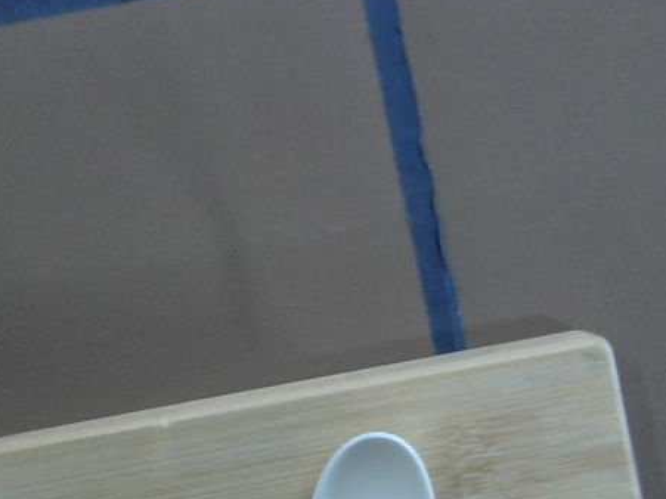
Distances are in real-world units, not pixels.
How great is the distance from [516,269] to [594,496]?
0.209 feet

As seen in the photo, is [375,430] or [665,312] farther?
[665,312]

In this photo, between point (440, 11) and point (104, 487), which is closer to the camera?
point (104, 487)

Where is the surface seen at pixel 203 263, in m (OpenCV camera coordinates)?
(-0.037, 0.004, 0.196)

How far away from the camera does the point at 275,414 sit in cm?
17.9

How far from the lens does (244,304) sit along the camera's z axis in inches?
7.72

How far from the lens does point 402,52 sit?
20.0cm

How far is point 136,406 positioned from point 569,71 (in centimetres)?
15.8

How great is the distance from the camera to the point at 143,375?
0.638 feet

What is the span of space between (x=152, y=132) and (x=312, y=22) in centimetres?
5.6

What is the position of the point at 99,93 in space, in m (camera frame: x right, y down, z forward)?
(-0.067, -0.045, 0.197)

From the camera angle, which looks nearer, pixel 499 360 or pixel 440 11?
pixel 499 360

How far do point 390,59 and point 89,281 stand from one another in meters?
0.108

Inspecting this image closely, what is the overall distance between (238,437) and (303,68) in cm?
10.5

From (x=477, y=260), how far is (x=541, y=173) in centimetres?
3.2

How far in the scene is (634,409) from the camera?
19.9 cm

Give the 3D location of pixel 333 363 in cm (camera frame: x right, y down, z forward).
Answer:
(0.0, 3.3, 19.6)

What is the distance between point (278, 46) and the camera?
0.199 meters

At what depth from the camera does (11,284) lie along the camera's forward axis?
19.5 cm

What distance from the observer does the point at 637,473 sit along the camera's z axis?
18.3 cm

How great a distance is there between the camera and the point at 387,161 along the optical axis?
0.653 feet
